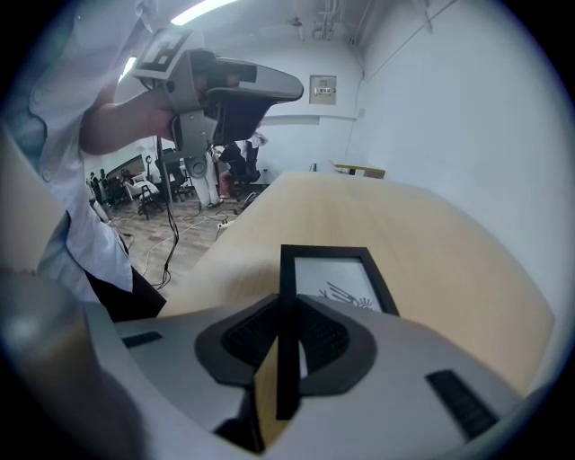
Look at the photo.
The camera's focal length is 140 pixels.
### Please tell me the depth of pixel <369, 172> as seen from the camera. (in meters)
1.522 meters

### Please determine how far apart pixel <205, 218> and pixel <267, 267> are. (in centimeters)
202.6 centimeters

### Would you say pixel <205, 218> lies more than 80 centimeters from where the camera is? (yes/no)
Yes

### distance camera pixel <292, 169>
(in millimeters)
2625 millimeters

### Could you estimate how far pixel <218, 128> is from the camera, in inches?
5.8 inches

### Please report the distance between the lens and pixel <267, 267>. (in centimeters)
19.9 centimeters

